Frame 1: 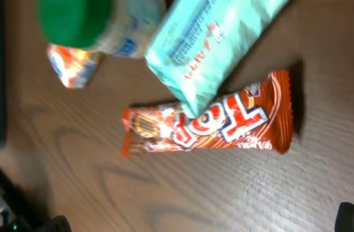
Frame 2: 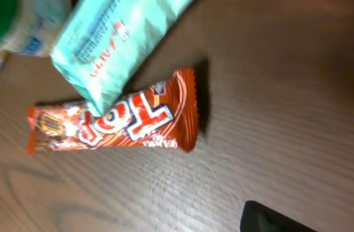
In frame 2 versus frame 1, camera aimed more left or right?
Right
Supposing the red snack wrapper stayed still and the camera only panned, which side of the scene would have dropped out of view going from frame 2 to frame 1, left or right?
Right
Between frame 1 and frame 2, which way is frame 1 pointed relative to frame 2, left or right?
Left
